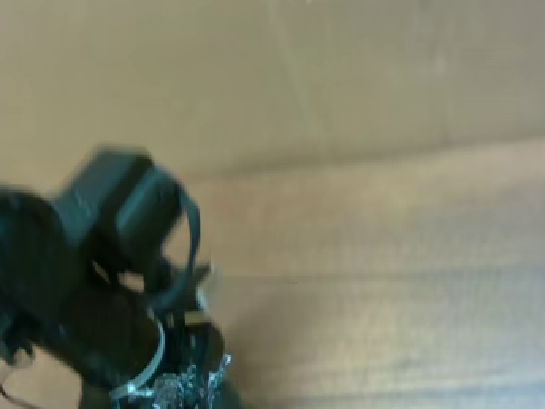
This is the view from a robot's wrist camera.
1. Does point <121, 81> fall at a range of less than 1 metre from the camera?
yes
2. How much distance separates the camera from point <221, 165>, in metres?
0.705 metres
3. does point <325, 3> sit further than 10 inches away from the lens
yes
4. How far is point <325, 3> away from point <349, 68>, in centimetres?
7.8 centimetres
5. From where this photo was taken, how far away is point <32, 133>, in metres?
0.717 metres
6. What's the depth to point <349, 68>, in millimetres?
550 millimetres
